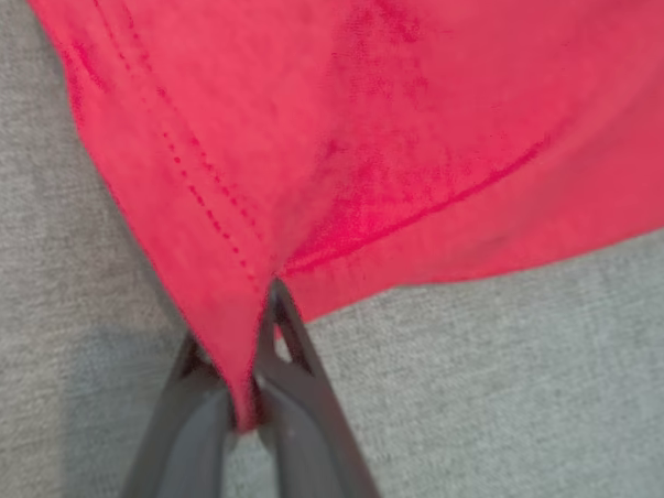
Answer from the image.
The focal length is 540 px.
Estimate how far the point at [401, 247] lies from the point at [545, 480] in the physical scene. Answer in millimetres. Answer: Approximately 70 millimetres.
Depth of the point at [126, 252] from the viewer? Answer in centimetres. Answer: Approximately 10.5 centimetres.
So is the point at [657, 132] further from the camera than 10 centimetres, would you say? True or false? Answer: True.
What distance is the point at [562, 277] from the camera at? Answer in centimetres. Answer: Approximately 14.6 centimetres.
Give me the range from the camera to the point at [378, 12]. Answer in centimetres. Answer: Approximately 12.5 centimetres.
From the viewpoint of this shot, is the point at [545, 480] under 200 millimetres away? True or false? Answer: True.
